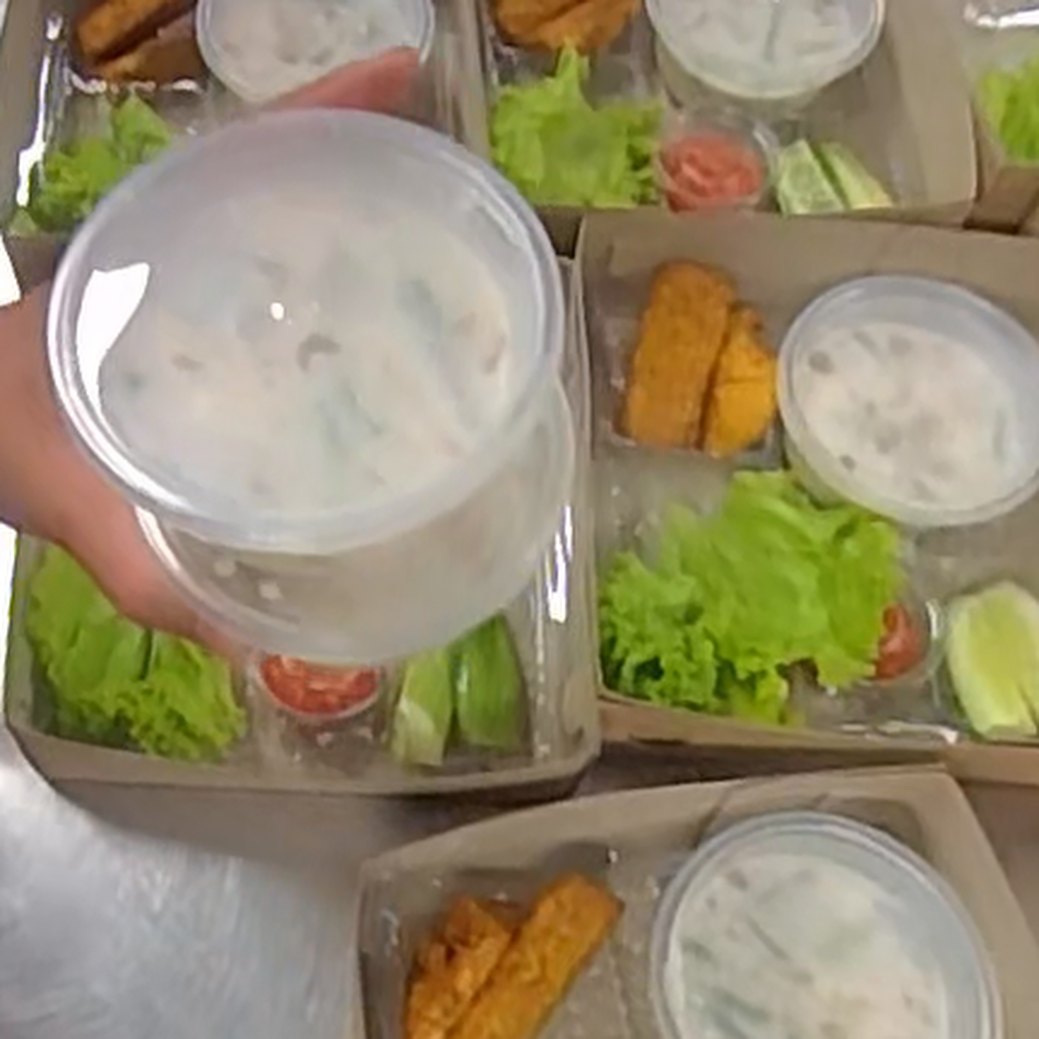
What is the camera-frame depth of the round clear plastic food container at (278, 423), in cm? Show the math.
Opposite edges: (309, 108), (309, 664)
Actual span across the view: about 12.4 cm
Span in the image = 664 - 108 = 556 px
Focal length: about 1430 px
Distance from the camera = focal length * actual span / span in the image = 1430 * 12.4 / 556 = 31.9 cm
